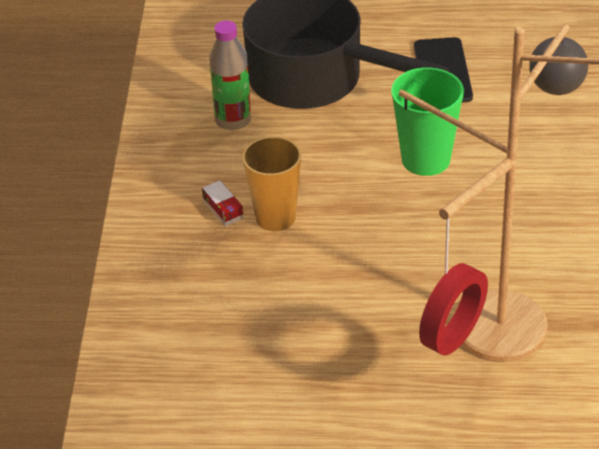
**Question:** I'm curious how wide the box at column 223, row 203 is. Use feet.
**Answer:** 0.1

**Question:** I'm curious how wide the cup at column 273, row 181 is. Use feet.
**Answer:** 0.2

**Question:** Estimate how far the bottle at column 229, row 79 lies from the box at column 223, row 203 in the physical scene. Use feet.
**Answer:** 0.6

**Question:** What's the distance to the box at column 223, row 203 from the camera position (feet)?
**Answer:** 7.5

